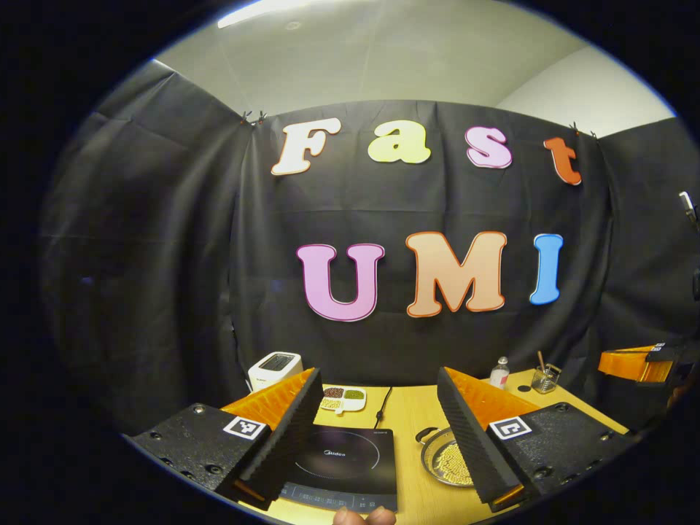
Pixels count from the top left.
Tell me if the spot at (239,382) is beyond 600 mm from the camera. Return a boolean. true
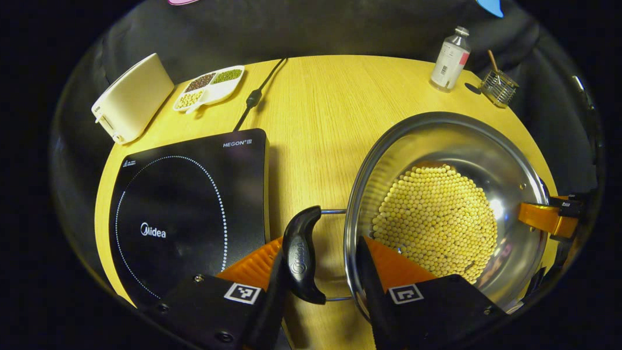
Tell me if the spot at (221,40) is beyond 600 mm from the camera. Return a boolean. false
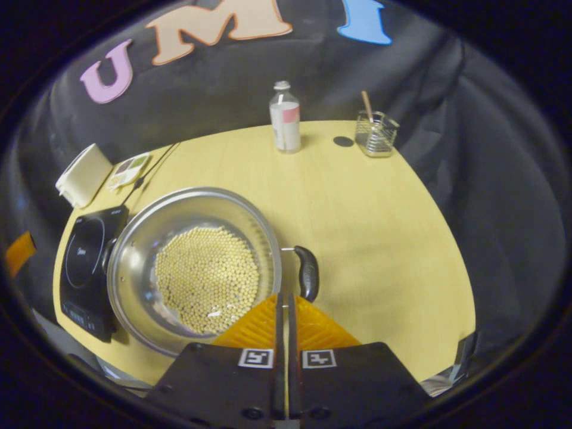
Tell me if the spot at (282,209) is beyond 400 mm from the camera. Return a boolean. false
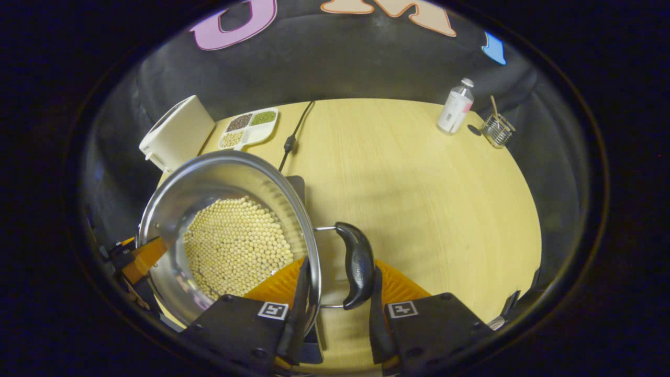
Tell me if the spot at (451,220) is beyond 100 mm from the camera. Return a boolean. true
